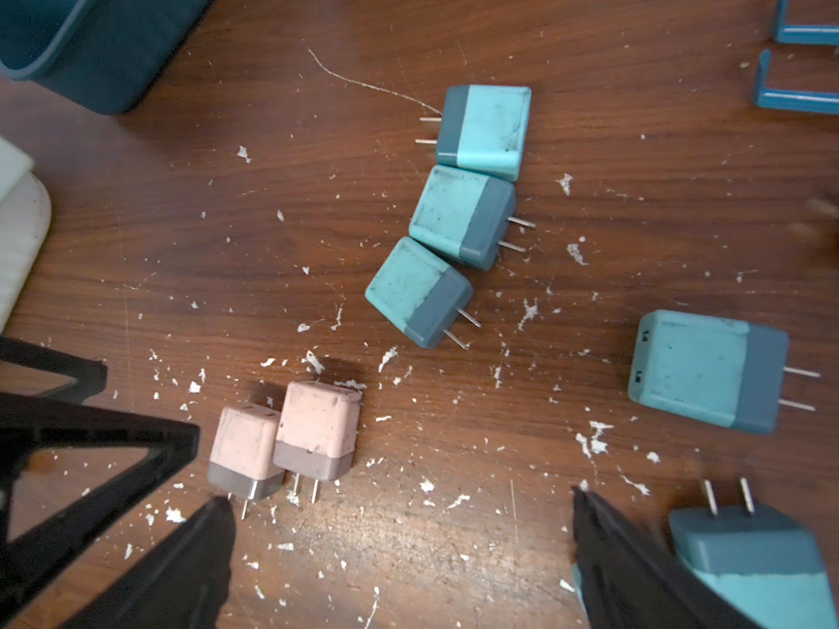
Q: how far to the teal plug at (419,291) from the fingertips
Use centimetres. Leave out the unit.
A: 11.2
